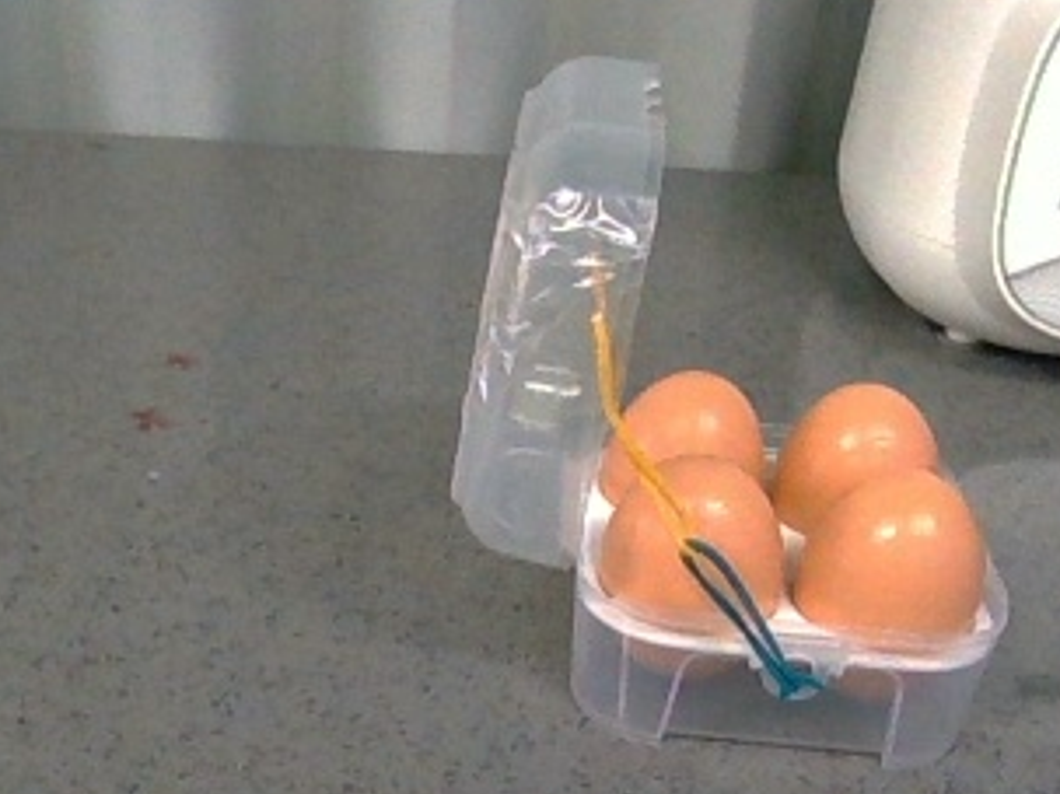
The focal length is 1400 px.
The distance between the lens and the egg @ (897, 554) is 30.8 centimeters.
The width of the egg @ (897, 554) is 4.0 centimeters.
